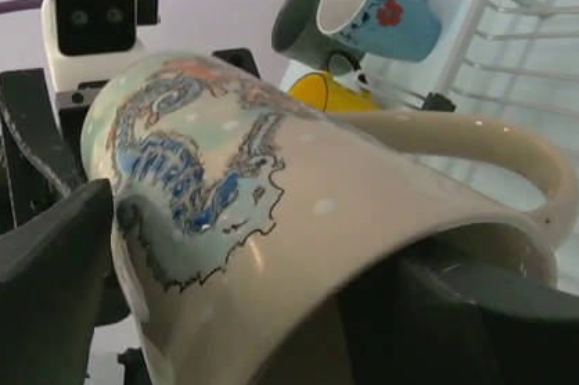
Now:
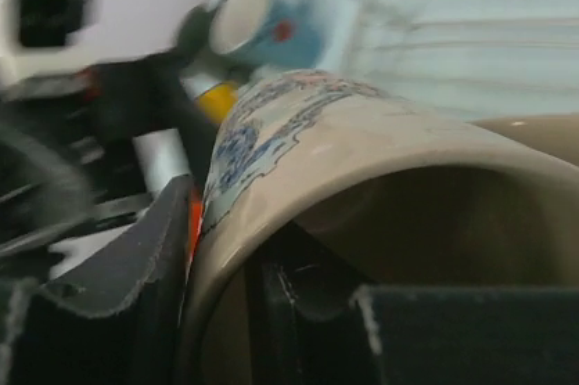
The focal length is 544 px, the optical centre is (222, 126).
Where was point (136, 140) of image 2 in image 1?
hidden
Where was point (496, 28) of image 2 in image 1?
out of view
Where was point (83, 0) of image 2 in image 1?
moved
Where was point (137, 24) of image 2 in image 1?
[247, 2]
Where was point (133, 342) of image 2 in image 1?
on the gripper
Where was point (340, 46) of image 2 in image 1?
[457, 32]
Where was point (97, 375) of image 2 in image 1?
on the gripper
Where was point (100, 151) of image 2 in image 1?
hidden
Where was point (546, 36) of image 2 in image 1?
out of view
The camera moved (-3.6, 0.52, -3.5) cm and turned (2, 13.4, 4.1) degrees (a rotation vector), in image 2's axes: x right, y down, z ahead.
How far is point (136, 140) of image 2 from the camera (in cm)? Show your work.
In image 1: hidden, so can't triangulate
Estimated depth ≈ 33.7 cm
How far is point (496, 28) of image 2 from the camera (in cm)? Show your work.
In image 1: out of view, so can't triangulate
Estimated depth ≈ 44.6 cm
